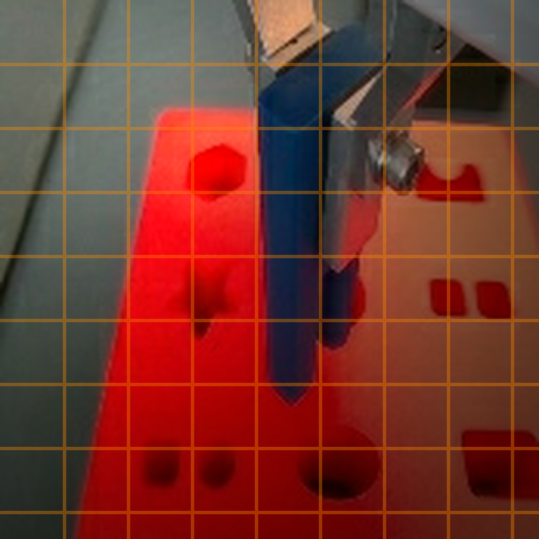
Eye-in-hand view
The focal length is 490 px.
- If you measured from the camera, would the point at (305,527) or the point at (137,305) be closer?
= point at (305,527)
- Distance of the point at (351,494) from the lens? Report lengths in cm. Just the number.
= 24.1
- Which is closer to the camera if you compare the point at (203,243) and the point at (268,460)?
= point at (268,460)
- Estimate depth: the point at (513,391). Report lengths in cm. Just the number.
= 22.5
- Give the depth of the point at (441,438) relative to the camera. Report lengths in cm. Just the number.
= 21.4
